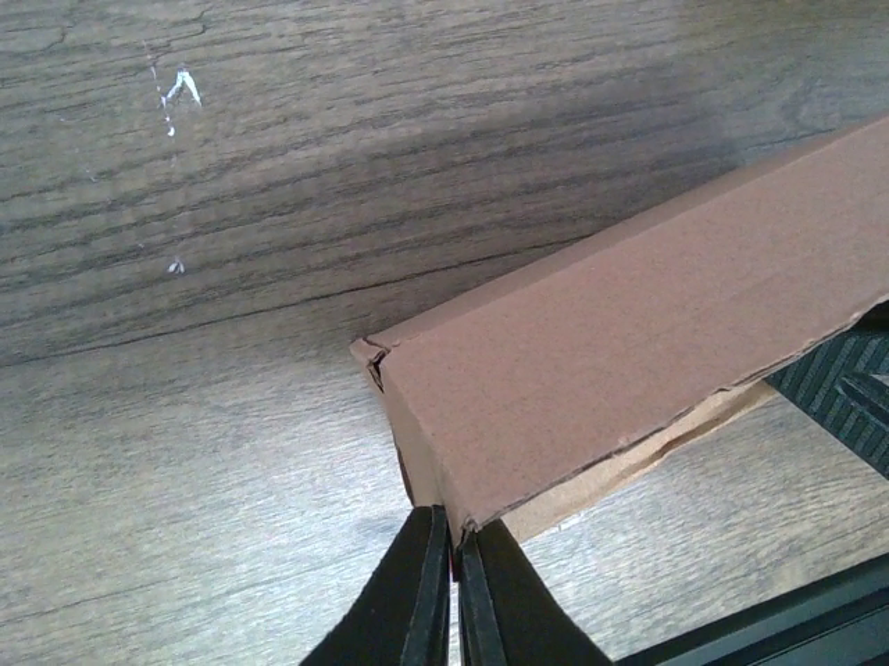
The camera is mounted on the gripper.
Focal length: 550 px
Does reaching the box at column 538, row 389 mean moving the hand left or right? right
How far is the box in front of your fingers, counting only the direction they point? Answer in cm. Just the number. 1.0
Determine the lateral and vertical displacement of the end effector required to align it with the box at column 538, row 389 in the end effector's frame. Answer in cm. 1.5 to the right and 2.4 up
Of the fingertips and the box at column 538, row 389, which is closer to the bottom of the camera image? the fingertips
